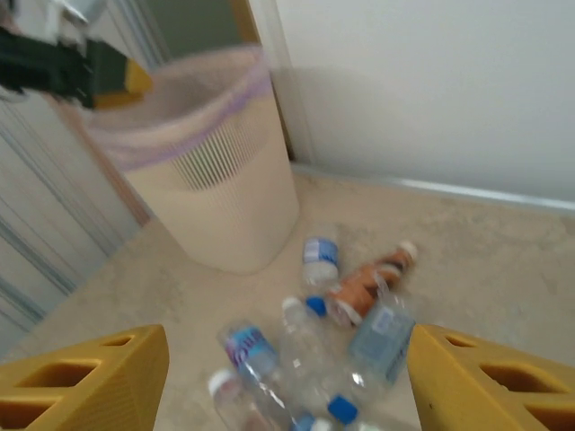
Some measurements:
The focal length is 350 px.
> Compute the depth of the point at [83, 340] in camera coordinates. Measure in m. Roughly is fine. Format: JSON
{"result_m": 0.61}
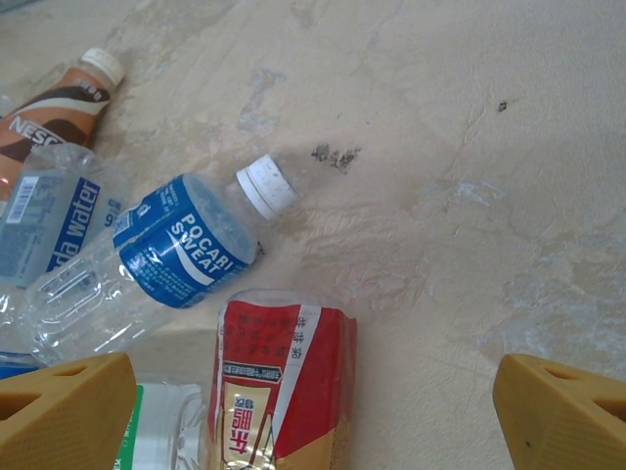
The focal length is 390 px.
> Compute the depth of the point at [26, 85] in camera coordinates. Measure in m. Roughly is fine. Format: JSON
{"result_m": 0.40}
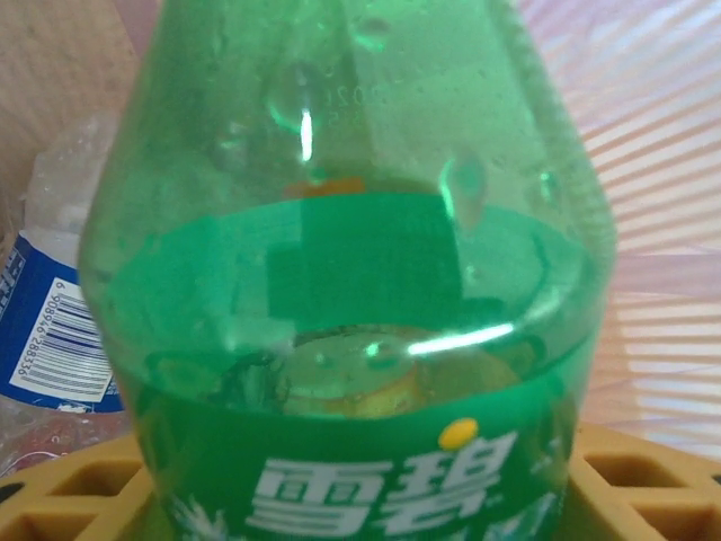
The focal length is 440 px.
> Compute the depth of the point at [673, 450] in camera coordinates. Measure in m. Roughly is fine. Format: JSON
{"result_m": 0.07}
